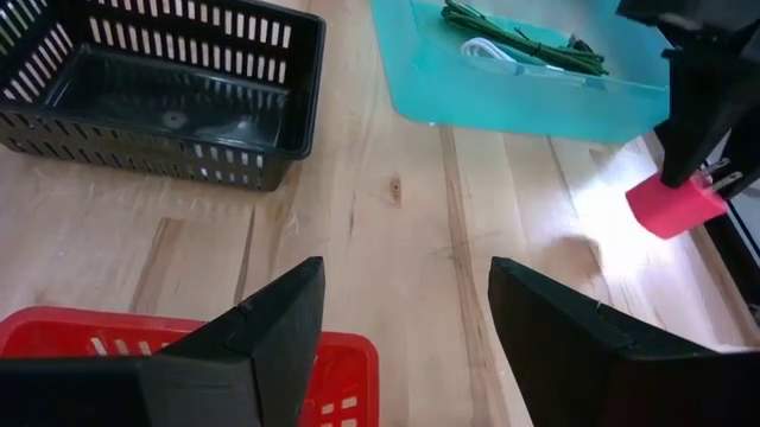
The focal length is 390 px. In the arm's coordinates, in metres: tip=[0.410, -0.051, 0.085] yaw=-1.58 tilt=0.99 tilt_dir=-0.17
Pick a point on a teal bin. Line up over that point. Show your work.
Teal bin: at (455, 89)
Going straight down, the gripper lands at: (348, 360)
Error right in the image ≈ 0.058 m
Error up in the image ≈ 0.175 m
Image right, in the arm's axes = (cos(yaw), sin(yaw)) = (cos(-1.58), sin(-1.58)) = (-0.009, -1.000)
Image up, in the arm's axes = (-sin(yaw), cos(yaw)) = (1.000, -0.009)
Move = error right × image right + error up × image up = 0.058 × (-0.009, -1.000) + 0.175 × (1.000, -0.009) = (0.174, -0.060) m
Target = tip + move = (0.410, -0.051) + (0.174, -0.060) = (0.584, -0.111) m
Distance to move = √(0.174² + (-0.060)²) = 0.184 m
Lined up to begin with (within 0.02 m)? 0.184 ≥ 0.02, so no
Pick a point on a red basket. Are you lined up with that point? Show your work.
Red basket: at (43, 331)
Going straight down, the gripper lands at: (348, 360)
Error right in the image ≈ -0.105 m
Error up in the image ≈ -0.012 m (measured in the arm's xy plane; from this camera angle, the point appears above the landing spot)
Image right, in the arm's axes = (cos(yaw), sin(yaw)) = (cos(-1.58), sin(-1.58)) = (-0.009, -1.000)
Image up, in the arm's axes = (-sin(yaw), cos(yaw)) = (1.000, -0.009)
Move = error right × image right + error up × image up = -0.105 × (-0.009, -1.000) + (-0.012) × (1.000, -0.009) = (-0.011, 0.105) m
Target = tip + move = (0.410, -0.051) + (-0.011, 0.105) = (0.399, 0.054) m
Distance to move = √((-0.011)² + 0.105²) = 0.106 m
Lined up (within 0.02 m)? 0.106 ≥ 0.02, so no
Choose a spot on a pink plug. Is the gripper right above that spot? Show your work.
Pink plug: at (671, 209)
Going straight down, the gripper lands at: (348, 360)
Error right in the image ≈ 0.189 m
Error up in the image ≈ 0.090 m
Image right, in the arm's axes = (cos(yaw), sin(yaw)) = (cos(-1.58), sin(-1.58)) = (-0.009, -1.000)
Image up, in the arm's axes = (-sin(yaw), cos(yaw)) = (1.000, -0.009)
Move = error right × image right + error up × image up = 0.189 × (-0.009, -1.000) + 0.090 × (1.000, -0.009) = (0.088, -0.190) m
Target = tip + move = (0.410, -0.051) + (0.088, -0.190) = (0.498, -0.241) m
Distance to move = √(0.088² + (-0.190)²) = 0.209 m
Lined up (within 0.02 m)? 0.209 ≥ 0.02, so no
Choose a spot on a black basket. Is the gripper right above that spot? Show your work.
Black basket: at (157, 87)
Going straight down, the gripper lands at: (348, 360)
Error right in the image ≈ -0.131 m
Error up in the image ≈ 0.152 m
Image right, in the arm's axes = (cos(yaw), sin(yaw)) = (cos(-1.58), sin(-1.58)) = (-0.009, -1.000)
Image up, in the arm's axes = (-sin(yaw), cos(yaw)) = (1.000, -0.009)
Move = error right × image right + error up × image up = -0.131 × (-0.009, -1.000) + 0.152 × (1.000, -0.009) = (0.153, 0.130) m
Target = tip + move = (0.410, -0.051) + (0.153, 0.130) = (0.563, 0.079) m
Distance to move = √(0.153² + 0.130²) = 0.201 m
Lined up (within 0.02 m)? 0.201 ≥ 0.02, so no
